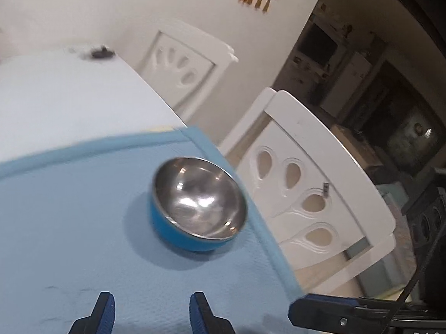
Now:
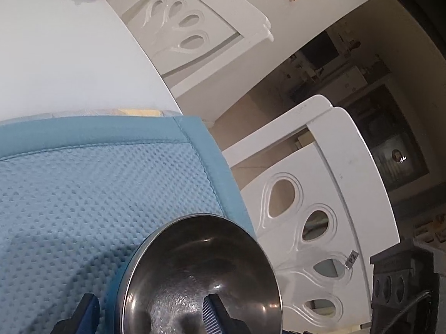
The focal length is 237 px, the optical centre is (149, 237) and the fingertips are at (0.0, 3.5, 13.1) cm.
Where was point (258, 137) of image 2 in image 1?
[238, 129]
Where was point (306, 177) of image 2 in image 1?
[275, 144]
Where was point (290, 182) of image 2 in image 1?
[266, 151]
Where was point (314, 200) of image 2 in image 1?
[285, 157]
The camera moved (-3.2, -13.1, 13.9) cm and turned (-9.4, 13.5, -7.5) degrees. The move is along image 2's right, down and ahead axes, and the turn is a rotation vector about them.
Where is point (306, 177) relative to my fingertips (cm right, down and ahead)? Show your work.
Same point in image 1: (275, 144)
Lens distortion: large, but it has little effect on this depth
Without the rotation = (275, 144) rotated by (9.4, -13.5, 7.5) degrees = (229, 122)
Shift in x = 229 - 306 = -77 px
Pixels from centre = 229 - 149 = 80 px
Depth = (focal length · move right - pixels from centre · move ahead) / shift = (237 · (-3.2) - 80 · 13.9) / (-77) = (-758.4 - 1112) / (-77) = -1870.4 / (-77) = 24.3 cm
Right of the camera ≈ 19.7 cm
Down from the camera ≈ -7.6 cm
Offset = (right, down, depth) - fingertips = (19.7, -7.6, 24.3) - (0.0, 3.5, 13.1) = (19.7, -11.1, 11.2) cm
Is that point where the fingertips would close? no
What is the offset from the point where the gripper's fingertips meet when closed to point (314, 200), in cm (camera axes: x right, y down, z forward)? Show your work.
Same point in image 1: (285, 157)
Lens distortion: large, but it has little effect on this depth
Without the rotation = (285, 157) rotated by (9.4, -13.5, 7.5) degrees = (235, 137)
Shift in x = 235 - 314 = -79 px
Pixels from centre = 235 - 149 = 86 px
Depth = (focal length · move right - pixels from centre · move ahead) / shift = (237 · (-3.2) - 86 · 13.9) / (-79) = (-758.4 - 1195.4) / (-79) = -1953.8 / (-79) = 24.7 cm
Right of the camera ≈ 21.1 cm
Down from the camera ≈ -4.8 cm
Offset = (right, down, depth) - fingertips = (21.1, -4.8, 24.7) - (0.0, 3.5, 13.1) = (21.1, -8.3, 11.6) cm
Is that point where the fingertips would close? no
